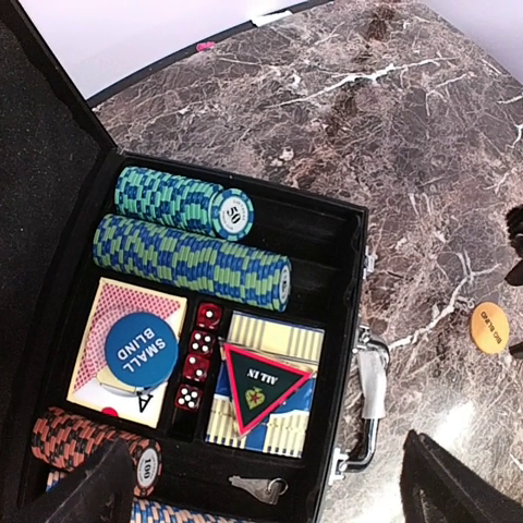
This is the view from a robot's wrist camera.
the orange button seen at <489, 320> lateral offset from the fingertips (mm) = right by 211
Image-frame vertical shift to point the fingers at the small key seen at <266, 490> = down
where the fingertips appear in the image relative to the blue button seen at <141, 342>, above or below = below
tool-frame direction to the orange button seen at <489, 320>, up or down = down
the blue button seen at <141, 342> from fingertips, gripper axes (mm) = left by 77; down by 51; forward by 122
